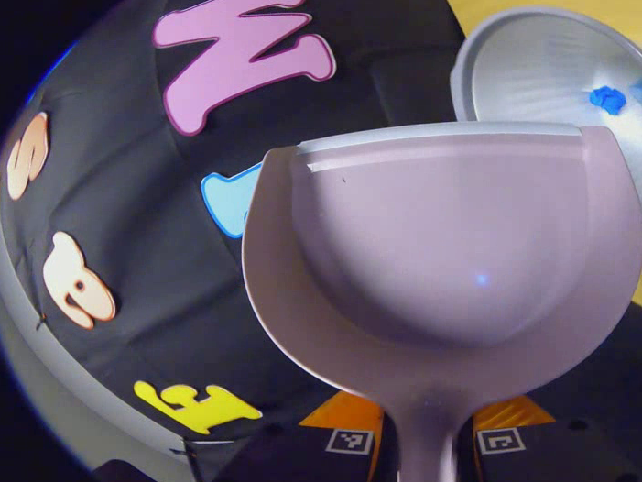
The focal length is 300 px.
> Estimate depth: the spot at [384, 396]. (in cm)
9 cm
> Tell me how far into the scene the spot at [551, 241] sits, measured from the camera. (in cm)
10 cm
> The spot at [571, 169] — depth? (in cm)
10 cm
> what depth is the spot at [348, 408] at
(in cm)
10 cm
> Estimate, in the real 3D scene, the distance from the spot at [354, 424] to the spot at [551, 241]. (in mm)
121 mm
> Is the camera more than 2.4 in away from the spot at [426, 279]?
Yes
